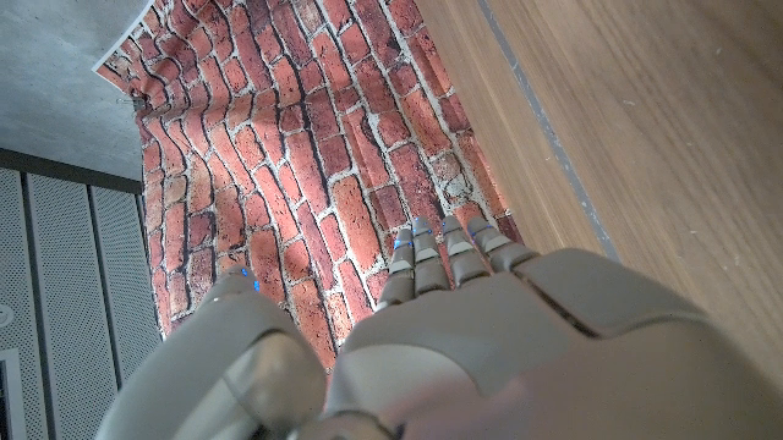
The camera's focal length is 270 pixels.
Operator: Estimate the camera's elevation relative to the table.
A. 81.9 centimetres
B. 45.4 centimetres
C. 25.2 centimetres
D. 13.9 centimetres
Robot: D.
